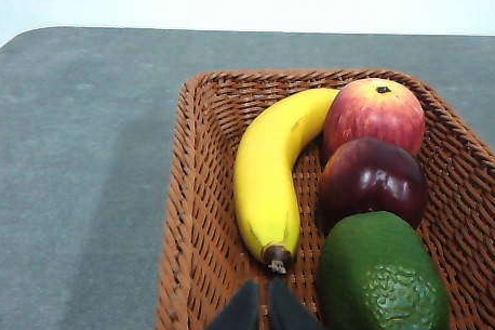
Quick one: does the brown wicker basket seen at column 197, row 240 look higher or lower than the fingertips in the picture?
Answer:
Higher
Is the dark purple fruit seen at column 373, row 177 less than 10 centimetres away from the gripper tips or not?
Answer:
No
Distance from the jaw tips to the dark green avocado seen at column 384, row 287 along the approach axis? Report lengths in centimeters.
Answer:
About 7.5 centimetres
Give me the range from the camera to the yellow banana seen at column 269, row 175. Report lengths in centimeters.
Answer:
About 29.1 centimetres
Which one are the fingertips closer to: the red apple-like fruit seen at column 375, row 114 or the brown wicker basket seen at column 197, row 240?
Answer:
The brown wicker basket
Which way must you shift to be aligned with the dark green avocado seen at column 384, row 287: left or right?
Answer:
Right
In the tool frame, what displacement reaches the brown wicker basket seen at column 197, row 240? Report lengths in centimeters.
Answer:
3.3 centimetres to the left, 4.0 centimetres down, 10.4 centimetres forward
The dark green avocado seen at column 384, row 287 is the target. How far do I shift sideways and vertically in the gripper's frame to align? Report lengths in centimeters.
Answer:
5.0 centimetres to the right, 4.7 centimetres down
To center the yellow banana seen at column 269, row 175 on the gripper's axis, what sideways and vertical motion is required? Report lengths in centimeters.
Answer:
0.2 centimetres to the right, 3.1 centimetres down
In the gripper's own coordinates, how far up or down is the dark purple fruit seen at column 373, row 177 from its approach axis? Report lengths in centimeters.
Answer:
2.6 centimetres down
